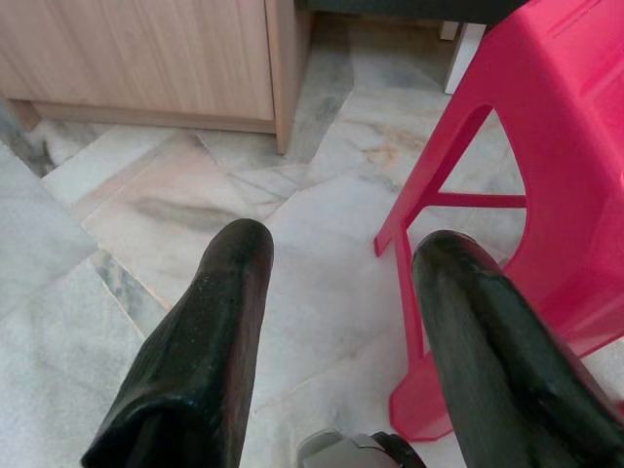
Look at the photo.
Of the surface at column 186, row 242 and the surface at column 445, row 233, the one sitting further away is the surface at column 186, row 242.
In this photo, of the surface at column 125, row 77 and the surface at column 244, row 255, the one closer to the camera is the surface at column 244, row 255.
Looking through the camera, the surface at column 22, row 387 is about 23.2 in away.
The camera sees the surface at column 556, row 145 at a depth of 10.1 in.
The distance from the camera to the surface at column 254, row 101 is 29.1 in.
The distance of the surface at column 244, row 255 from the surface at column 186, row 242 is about 27.0 in.
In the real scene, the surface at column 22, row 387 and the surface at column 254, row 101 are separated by 23.4 in, point to point.
